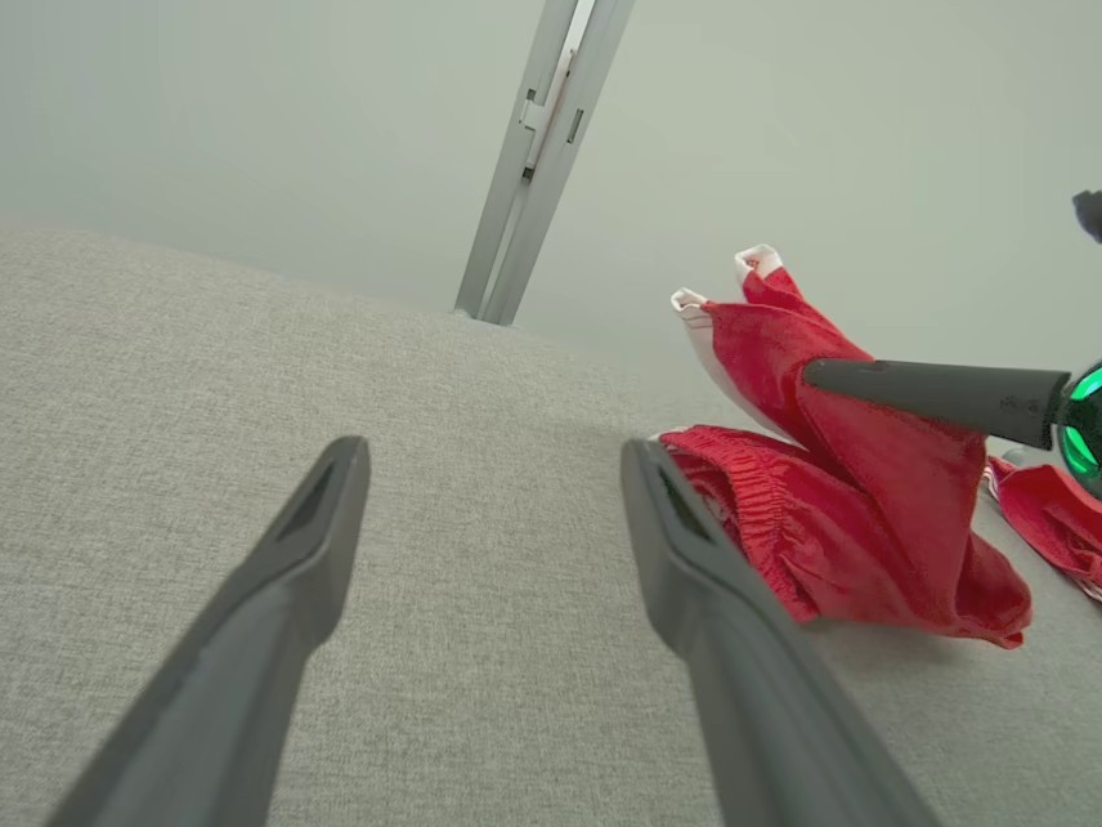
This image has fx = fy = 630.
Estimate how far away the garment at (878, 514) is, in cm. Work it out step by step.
Physical size ≈ 18.1 cm
Edge pixels: (713, 301), (974, 637)
Size in the image = √((974 - 713)² + (637 - 301)²) = 425 px
Depth = focal length × physical size / size in the image = 630 × 18.1 / 425 = 26.8 cm
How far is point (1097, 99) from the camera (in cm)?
71.4
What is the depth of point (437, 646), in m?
0.219
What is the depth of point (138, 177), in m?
0.676
